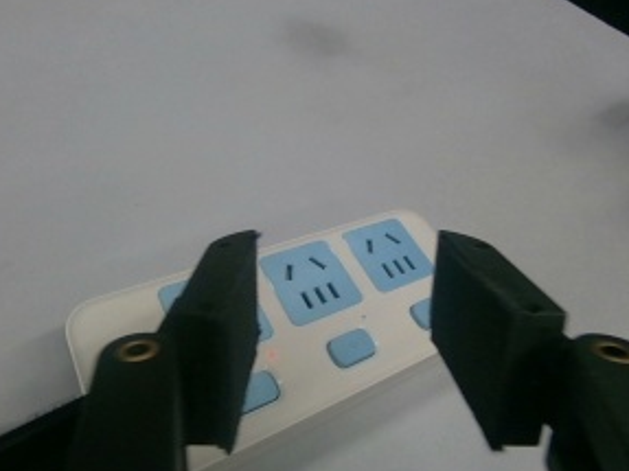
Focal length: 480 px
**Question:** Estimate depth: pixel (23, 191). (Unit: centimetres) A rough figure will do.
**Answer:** It's 23 centimetres away.

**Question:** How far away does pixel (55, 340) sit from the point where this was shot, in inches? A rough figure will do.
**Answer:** About 7 inches from the camera.

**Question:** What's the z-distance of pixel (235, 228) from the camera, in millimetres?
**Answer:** That's 245 millimetres.

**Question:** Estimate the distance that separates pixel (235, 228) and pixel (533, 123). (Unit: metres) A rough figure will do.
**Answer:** About 0.26 metres, straight-line.

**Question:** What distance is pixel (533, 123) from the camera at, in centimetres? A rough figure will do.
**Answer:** That's 38 centimetres.

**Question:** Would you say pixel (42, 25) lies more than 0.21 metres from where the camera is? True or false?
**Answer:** True.

